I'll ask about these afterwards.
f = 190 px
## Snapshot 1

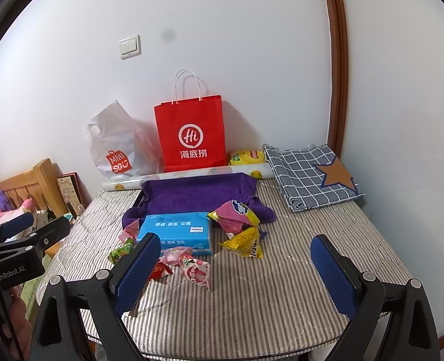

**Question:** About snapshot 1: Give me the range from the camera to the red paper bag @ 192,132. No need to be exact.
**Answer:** 620 mm

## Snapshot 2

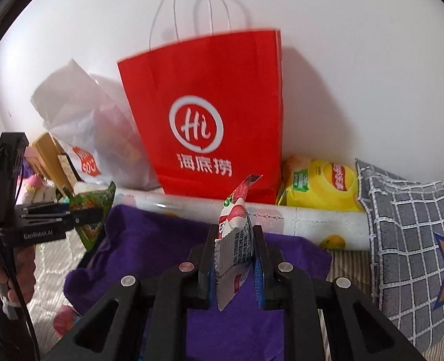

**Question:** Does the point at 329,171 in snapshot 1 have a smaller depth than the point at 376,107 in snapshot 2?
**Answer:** No

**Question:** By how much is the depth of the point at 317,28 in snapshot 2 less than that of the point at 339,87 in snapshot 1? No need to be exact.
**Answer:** 396 mm

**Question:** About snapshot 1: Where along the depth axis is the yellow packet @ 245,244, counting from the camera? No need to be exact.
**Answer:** 336 mm

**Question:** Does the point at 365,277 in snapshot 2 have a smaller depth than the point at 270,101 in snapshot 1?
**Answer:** Yes

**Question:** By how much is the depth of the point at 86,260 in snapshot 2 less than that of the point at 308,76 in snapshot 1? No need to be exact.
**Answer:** 365 mm

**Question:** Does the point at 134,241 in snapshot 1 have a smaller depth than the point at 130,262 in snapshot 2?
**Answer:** No

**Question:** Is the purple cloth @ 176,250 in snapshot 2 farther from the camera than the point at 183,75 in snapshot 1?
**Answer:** No

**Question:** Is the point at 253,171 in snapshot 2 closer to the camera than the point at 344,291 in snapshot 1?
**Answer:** No

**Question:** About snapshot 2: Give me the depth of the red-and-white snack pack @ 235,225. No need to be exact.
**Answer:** 88 mm

